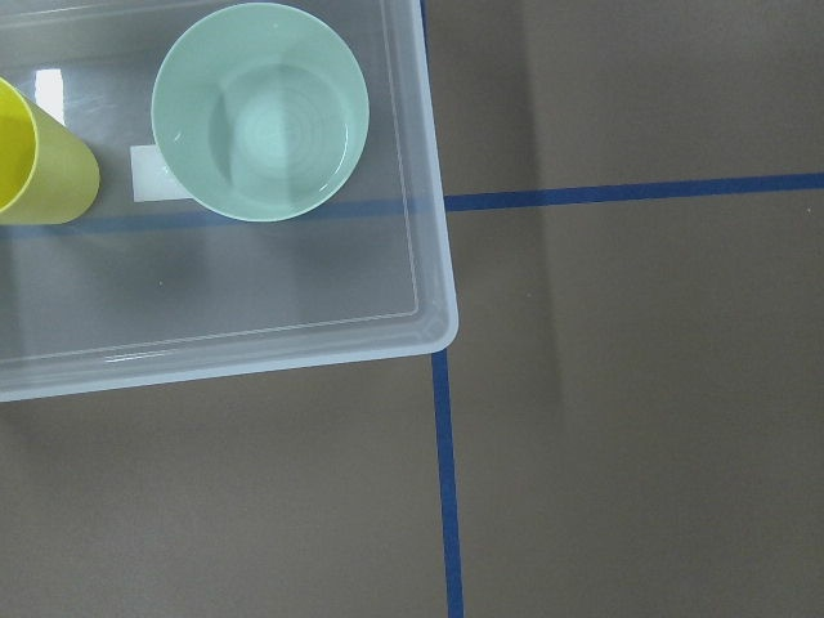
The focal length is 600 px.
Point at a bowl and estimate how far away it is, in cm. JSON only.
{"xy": [259, 112], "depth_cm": 37.3}
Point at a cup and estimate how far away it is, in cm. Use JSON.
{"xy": [46, 169], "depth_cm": 30.7}
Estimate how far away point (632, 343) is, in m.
0.380
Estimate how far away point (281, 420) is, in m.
0.378
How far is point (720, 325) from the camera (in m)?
0.380
